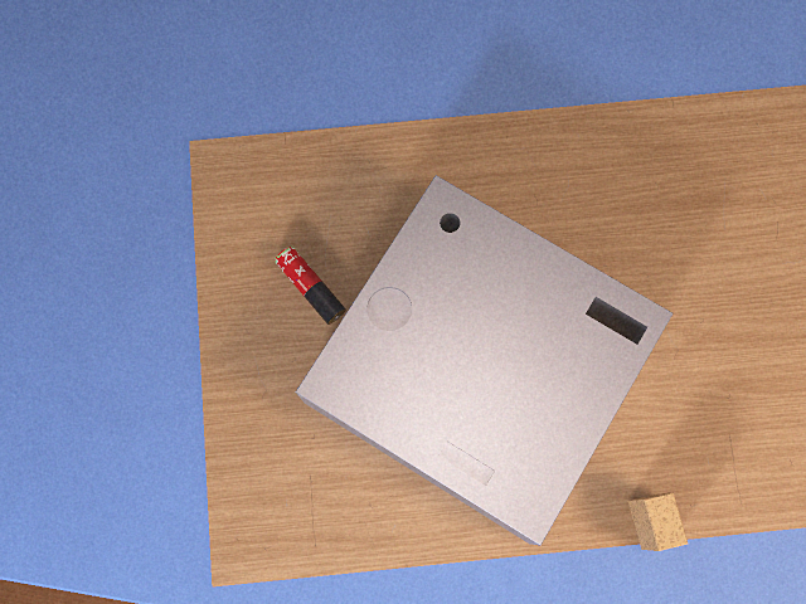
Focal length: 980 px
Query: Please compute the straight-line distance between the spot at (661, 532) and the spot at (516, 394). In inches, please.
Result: 5in
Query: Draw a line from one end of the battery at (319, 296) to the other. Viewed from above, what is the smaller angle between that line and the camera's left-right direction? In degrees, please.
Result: 50 degrees
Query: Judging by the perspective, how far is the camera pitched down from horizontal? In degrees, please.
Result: 77 degrees
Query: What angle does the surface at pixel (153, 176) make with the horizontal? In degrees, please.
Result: 0 degrees
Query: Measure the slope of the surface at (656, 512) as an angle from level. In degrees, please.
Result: 1 degree
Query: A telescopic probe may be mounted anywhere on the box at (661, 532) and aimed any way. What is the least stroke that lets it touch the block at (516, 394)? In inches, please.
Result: 2in
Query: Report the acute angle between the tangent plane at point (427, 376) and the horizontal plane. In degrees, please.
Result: 0 degrees
